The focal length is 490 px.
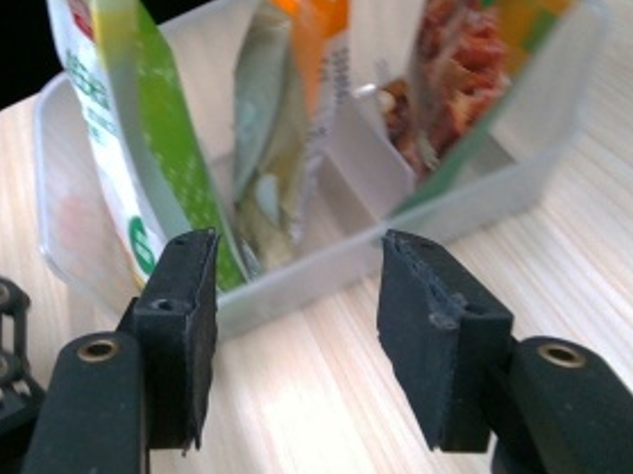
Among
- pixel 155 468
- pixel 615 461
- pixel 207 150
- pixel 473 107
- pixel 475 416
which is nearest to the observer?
pixel 615 461

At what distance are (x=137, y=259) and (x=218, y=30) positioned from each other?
0.451 ft

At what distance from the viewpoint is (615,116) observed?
0.289m

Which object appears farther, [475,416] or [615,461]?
[475,416]

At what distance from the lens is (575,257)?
0.810 feet

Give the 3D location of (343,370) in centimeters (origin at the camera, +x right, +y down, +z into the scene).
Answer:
(1.2, 6.2, 23.3)

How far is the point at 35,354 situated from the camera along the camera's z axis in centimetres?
26.2

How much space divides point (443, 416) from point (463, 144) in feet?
0.402

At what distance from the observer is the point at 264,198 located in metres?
0.210

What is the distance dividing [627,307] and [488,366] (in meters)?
0.190

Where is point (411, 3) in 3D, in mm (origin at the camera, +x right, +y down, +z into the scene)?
(55, -138, 298)

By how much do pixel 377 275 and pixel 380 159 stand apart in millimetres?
75

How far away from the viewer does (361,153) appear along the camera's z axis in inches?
11.86

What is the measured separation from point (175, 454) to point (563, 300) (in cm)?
18.9

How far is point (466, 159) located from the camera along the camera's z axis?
19.4cm

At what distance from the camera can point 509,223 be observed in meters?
0.262

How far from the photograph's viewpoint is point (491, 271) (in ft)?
0.818

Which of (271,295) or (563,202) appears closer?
(271,295)

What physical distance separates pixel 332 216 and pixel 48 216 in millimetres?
149

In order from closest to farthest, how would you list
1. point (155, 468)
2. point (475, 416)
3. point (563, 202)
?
point (475, 416) → point (155, 468) → point (563, 202)

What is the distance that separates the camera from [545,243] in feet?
0.830

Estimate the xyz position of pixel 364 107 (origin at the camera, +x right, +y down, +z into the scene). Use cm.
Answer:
(2.9, -8.3, 32.2)

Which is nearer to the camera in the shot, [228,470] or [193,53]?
[228,470]
